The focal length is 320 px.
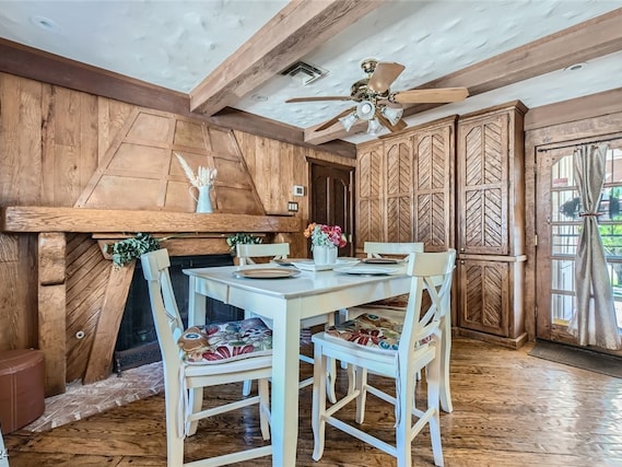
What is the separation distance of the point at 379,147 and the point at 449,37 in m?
2.24

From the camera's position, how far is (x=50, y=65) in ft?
7.20

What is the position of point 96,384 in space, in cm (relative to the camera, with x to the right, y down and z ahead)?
(-160, 113, 231)

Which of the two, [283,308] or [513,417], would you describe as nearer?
[283,308]

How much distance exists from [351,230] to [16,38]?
3804 millimetres

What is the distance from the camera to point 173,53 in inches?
87.0

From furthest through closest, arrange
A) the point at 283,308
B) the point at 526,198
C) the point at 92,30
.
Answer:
the point at 526,198
the point at 92,30
the point at 283,308

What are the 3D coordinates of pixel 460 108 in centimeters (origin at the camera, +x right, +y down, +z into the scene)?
(155, -129, 338)

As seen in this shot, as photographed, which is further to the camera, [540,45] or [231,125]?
[231,125]

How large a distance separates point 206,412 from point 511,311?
301 cm

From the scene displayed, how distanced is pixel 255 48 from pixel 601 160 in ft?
10.6

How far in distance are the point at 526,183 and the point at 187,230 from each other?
3442 millimetres

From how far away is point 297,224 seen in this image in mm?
3526

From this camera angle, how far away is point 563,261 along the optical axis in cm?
329

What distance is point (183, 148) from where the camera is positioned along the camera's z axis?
291 cm

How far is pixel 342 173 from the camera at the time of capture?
4.52 metres

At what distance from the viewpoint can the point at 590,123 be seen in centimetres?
310

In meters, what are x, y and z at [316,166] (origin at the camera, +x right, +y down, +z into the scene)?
(0.06, -0.87, 4.17)

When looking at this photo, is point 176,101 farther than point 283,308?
Yes

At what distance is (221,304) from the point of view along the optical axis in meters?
3.28

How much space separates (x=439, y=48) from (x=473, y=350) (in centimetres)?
262

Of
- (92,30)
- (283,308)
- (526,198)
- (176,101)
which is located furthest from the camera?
(526,198)

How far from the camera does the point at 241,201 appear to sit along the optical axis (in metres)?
3.32
